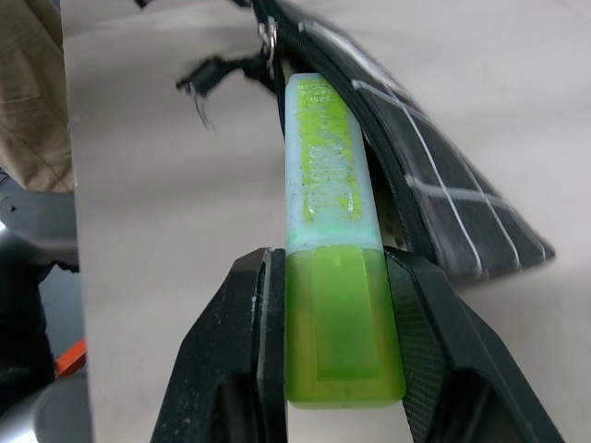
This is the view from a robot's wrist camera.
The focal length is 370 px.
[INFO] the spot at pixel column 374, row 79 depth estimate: 0.14 m
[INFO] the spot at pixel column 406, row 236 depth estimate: 0.11 m
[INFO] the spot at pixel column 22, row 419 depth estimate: 0.25 m
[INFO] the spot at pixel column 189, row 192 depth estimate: 0.22 m
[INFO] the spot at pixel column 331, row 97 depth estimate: 0.13 m
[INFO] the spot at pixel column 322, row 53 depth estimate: 0.13 m
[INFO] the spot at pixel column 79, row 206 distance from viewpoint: 0.23 m
